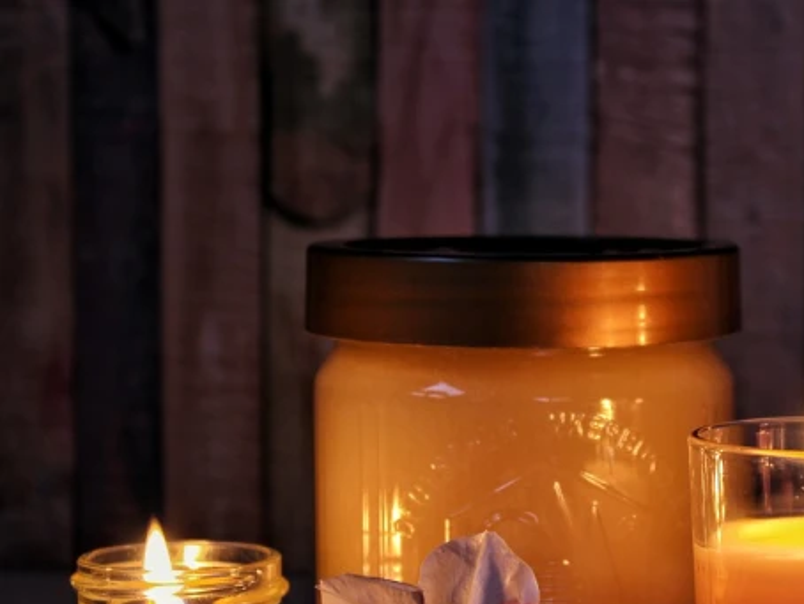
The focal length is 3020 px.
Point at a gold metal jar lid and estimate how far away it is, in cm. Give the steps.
Position in the image: (525, 291)
Edges: (309, 291), (737, 291)
Span in pixels = 737 − 309 = 428 px
Physical span ≈ 8.6 cm
Depth = focal length × physical span / span in pixels = 3020 × 8.6 / 428 = 60.7 cm
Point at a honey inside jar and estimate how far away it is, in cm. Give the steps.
Position in the image: (521, 408)
Edges: (316, 387), (730, 415)
Span in pixels = √((730 − 316)² + (415 − 387)²) = 415 px
Physical span ≈ 8.4 cm
Depth = focal length × physical span / span in pixels = 3020 × 8.4 / 415 = 61.1 cm
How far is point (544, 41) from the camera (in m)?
0.787
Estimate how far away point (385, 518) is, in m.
0.614
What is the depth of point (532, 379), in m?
0.602
